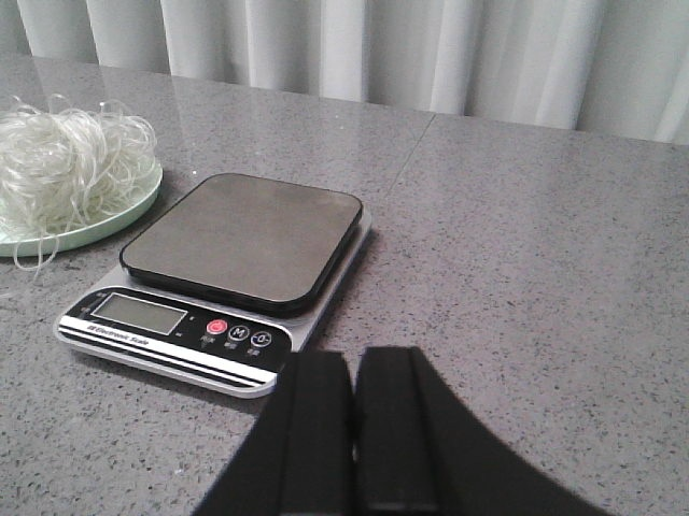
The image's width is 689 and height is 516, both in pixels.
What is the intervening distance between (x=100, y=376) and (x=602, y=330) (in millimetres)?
315

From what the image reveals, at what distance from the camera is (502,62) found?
664mm

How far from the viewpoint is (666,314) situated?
36.7 cm

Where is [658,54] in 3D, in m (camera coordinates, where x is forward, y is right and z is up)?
(0.596, 0.354, 0.214)

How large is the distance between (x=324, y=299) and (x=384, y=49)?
45.7cm

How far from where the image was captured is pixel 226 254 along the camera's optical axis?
0.354 m

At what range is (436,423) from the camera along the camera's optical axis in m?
0.084

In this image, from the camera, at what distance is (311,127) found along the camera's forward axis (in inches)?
25.03

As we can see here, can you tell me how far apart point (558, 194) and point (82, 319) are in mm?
418

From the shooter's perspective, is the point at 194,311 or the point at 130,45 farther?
the point at 130,45

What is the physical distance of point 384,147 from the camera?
59.0cm

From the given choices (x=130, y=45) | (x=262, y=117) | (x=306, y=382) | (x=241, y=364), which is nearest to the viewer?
(x=306, y=382)

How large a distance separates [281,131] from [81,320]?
36.1 centimetres

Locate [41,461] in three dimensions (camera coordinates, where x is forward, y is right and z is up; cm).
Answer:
(26.4, -14.8, -10.7)

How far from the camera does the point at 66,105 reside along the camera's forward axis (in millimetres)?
671

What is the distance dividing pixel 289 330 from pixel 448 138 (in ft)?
1.259

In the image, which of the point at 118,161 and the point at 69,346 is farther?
the point at 118,161

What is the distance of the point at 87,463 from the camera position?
263 millimetres

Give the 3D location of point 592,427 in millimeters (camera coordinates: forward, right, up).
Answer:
(288, 135, -98)

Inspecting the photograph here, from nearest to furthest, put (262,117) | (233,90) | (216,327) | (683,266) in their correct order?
1. (216,327)
2. (683,266)
3. (262,117)
4. (233,90)

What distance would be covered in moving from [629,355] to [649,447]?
0.069 meters

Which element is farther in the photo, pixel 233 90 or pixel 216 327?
pixel 233 90

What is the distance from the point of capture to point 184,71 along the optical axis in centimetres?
77.9
